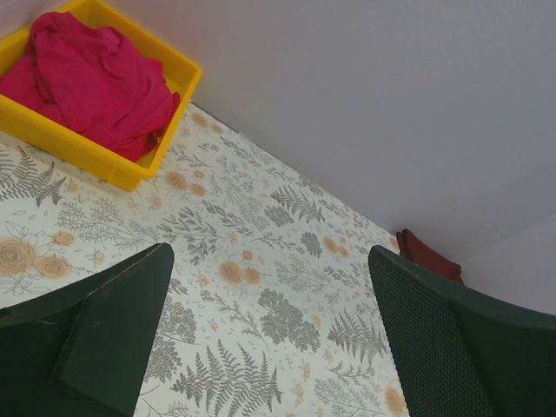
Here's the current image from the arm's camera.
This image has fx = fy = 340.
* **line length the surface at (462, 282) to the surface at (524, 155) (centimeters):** 41.4
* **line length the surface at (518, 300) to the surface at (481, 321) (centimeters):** 106.9
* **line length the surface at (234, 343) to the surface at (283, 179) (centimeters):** 41.9
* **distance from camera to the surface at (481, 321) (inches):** 2.8
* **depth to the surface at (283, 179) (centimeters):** 78.7
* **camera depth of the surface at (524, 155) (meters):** 0.800
